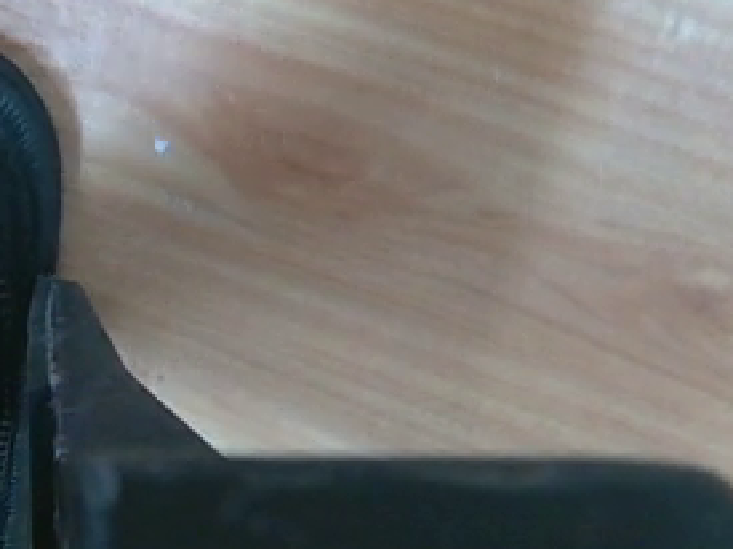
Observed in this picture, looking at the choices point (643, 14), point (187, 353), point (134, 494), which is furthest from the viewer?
point (187, 353)

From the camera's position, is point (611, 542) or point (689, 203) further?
point (689, 203)

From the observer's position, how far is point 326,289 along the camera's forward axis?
14.2 cm

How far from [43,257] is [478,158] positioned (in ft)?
0.174

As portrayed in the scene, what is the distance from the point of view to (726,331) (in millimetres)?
139

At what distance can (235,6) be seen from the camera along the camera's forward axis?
0.128 meters

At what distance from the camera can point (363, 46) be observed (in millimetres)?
129

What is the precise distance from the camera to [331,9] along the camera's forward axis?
127 mm

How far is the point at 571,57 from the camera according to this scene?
0.127 m

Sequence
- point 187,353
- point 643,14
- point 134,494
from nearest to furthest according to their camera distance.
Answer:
point 134,494 < point 643,14 < point 187,353

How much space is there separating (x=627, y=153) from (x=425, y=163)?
0.021 metres

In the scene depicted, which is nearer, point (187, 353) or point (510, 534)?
point (510, 534)

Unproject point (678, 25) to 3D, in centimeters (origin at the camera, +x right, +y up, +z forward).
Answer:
(3.0, 2.5, 12.4)

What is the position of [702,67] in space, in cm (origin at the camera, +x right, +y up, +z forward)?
(3.3, 2.1, 12.6)

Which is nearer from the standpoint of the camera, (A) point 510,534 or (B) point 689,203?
(A) point 510,534

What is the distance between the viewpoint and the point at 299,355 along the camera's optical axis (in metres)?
0.147

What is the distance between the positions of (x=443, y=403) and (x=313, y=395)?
1.6cm

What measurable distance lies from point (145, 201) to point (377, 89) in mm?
32

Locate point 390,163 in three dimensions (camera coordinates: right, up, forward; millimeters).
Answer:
(2, 13, 134)

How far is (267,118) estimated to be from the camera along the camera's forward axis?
133 millimetres

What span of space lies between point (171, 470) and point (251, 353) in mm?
113

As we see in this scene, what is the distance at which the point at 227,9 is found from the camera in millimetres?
128

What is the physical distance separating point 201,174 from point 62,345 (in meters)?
0.036
